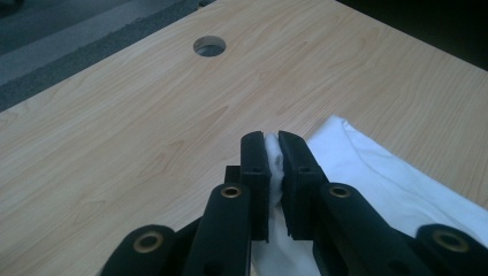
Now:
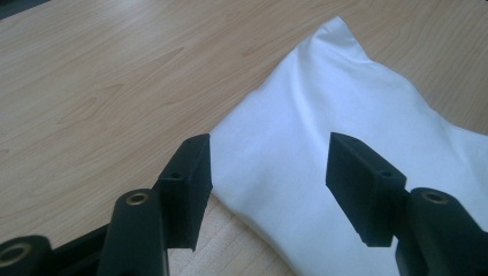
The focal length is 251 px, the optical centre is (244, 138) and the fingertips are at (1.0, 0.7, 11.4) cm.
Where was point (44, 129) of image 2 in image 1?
[128, 182]
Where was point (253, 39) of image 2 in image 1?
[284, 98]
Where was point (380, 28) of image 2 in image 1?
[384, 88]
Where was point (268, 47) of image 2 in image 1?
[297, 106]
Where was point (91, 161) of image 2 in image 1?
[171, 210]
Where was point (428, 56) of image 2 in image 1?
[422, 116]
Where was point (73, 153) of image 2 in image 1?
[156, 203]
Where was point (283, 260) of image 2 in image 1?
out of view
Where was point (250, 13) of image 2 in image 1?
[278, 72]
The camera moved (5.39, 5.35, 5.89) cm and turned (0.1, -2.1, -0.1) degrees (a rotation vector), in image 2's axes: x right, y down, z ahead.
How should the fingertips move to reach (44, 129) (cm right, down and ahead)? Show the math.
Same point in image 1: (128, 182)
Lens distortion: small
Without the rotation = (128, 182) rotated by (-0.1, 2.1, 0.1) degrees = (139, 182)
Shift in x = 139 - 44 = 95 px
Pixels from centre = 139 - 244 = -105 px
Depth = (focal length * move right - pixels from centre * move ahead) / shift = (251 * 5.39 - (-105) * 5.89) / 95 = (1352.89 - (-618.45)) / 95 = 1971.34 / 95 = 20.8 cm
Right of the camera ~ -16.8 cm
Down from the camera ~ -0.7 cm
From the fingertips = (right, down, depth) - fingertips = (-16.8, -0.7, 20.8) - (1.0, 0.7, 11.4) = (-17.8, -1.4, 9.4) cm
Would the fingertips close on that exact spot? no
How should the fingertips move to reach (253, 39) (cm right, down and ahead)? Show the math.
Same point in image 1: (284, 98)
Lens distortion: small
Without the rotation = (284, 98) rotated by (-0.1, 2.1, 0.1) degrees = (294, 98)
Shift in y = 98 - 39 = 59 px
Pixels from centre = 98 - 138 = -40 px
Depth = (focal length * move down - pixels from centre * move ahead) / shift = (251 * 5.35 - (-40) * 5.89) / 59 = (1342.85 - (-235.6)) / 59 = 1578.45 / 59 = 26.8 cm
Right of the camera = (x - centre x) * depth / focal length = (253 - 244) * 26.8 / 251 = 1.0 cm
Down from the camera = (y - centre y) * depth / focal length = (39 - 138) * 26.8 / 251 = -10.6 cm
From the fingertips = (right, down, depth) - fingertips = (1.0, -10.6, 26.8) - (1.0, 0.7, 11.4) = (0.0, -11.3, 15.4) cm
Would the fingertips close on that exact spot? no
